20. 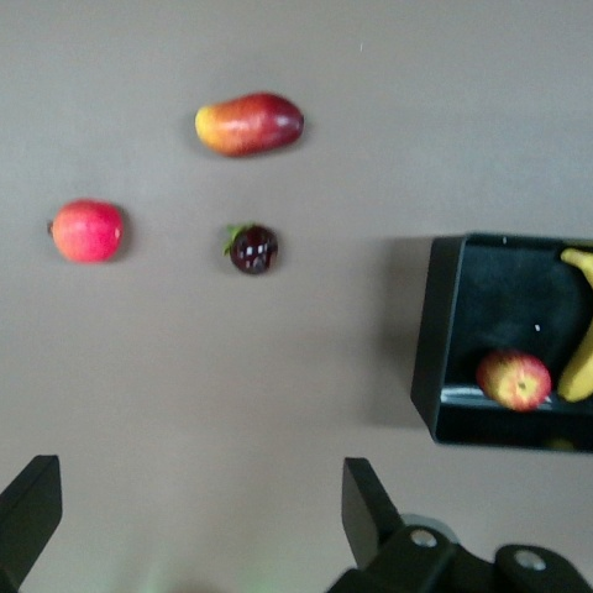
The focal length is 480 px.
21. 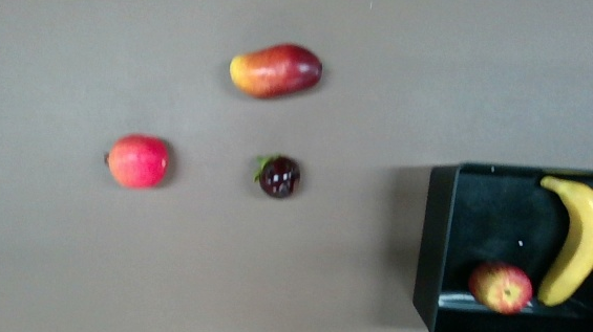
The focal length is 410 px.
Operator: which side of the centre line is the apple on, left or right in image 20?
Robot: Right.
